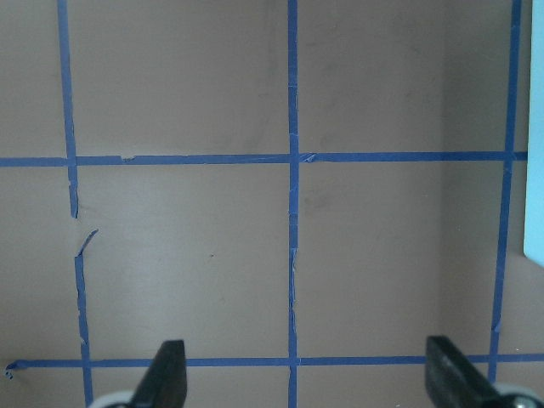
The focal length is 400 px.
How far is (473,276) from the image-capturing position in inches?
18.09

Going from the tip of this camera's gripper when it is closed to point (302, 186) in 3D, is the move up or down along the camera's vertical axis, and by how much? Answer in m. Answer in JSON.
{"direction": "up", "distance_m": 0.077}

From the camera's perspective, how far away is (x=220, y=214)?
44.8cm

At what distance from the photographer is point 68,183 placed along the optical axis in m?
0.44

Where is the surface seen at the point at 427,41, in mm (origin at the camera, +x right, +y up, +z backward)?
(164, 174, -420)

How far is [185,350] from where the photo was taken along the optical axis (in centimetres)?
47.2

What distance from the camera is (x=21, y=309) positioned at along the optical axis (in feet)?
1.52

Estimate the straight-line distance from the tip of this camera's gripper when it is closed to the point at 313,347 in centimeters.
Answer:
33.3

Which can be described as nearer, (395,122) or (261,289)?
(395,122)

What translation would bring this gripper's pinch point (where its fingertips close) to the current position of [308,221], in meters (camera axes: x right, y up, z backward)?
(0.028, 0.038, -0.289)

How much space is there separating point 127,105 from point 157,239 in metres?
0.15

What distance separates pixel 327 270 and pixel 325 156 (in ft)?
0.43

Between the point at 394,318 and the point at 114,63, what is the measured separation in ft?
1.40

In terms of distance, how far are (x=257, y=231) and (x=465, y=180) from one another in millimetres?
240

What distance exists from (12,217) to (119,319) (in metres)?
0.17

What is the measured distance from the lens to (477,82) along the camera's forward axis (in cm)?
42.7

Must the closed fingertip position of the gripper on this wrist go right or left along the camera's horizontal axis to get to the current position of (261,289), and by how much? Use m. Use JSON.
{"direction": "left", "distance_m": 0.026}

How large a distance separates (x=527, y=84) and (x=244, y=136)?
31.3 centimetres

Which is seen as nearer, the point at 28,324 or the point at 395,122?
the point at 395,122

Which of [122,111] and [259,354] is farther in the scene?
[259,354]

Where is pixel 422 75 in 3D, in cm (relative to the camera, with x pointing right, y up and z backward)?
(16.1, 13.9, -42.6)

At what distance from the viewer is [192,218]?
0.45 m

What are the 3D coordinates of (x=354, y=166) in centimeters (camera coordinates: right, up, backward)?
(9.0, 4.2, -44.0)

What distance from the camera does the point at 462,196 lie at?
44.5 centimetres

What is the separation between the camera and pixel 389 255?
455 mm
